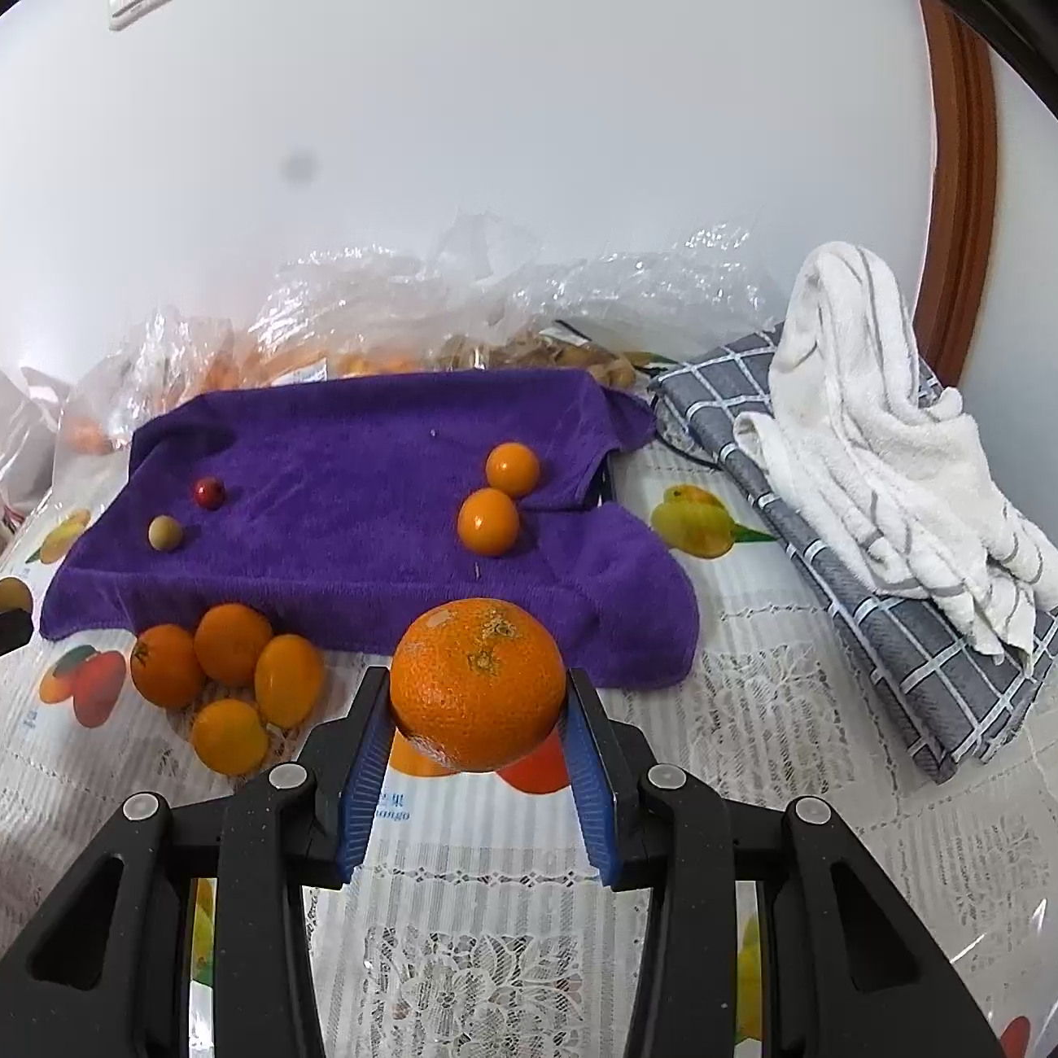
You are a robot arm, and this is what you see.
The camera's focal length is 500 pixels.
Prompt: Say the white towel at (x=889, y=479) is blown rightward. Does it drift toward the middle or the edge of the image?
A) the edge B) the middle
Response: A)

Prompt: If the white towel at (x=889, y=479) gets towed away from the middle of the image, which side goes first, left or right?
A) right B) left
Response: A)

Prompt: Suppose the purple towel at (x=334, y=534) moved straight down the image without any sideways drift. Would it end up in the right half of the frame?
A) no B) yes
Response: A)

